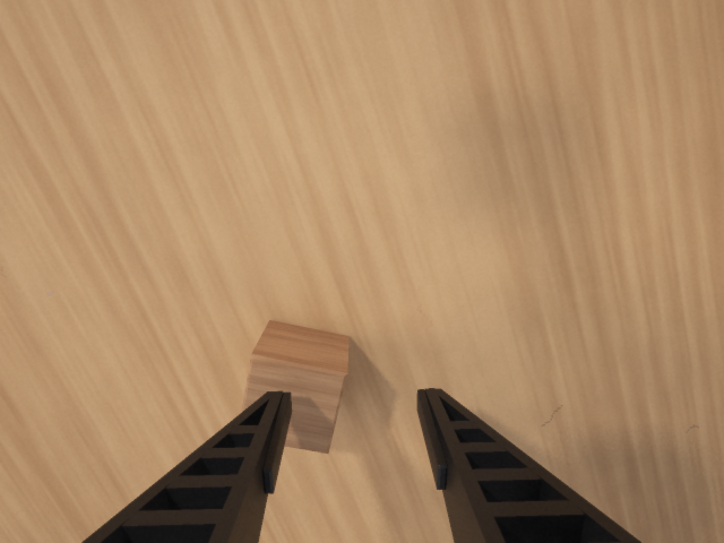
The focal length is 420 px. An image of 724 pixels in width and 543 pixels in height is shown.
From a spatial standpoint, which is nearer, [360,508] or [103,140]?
[103,140]

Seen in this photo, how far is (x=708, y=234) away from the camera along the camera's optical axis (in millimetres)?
133

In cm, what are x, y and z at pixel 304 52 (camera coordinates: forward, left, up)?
(11.8, 1.6, 6.1)

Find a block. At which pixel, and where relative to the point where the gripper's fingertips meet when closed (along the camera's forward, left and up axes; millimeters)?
[304, 375], offset (4, 13, 5)

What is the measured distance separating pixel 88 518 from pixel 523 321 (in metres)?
0.174

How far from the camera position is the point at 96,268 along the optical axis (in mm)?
133

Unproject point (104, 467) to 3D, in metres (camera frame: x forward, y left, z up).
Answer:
(0.152, 0.093, -0.071)

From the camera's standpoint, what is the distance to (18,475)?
15.2 centimetres

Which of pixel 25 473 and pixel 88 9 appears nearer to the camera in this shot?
pixel 88 9

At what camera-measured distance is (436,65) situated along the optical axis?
0.391ft

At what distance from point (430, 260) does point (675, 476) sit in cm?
12.6

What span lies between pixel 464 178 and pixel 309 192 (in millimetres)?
47

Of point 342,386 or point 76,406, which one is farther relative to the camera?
point 76,406

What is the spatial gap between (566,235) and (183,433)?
14.5 cm

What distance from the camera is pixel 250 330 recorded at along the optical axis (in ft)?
0.456

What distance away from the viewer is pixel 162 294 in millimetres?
135

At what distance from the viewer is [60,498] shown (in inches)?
6.11

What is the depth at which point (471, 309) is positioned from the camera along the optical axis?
13.8 centimetres
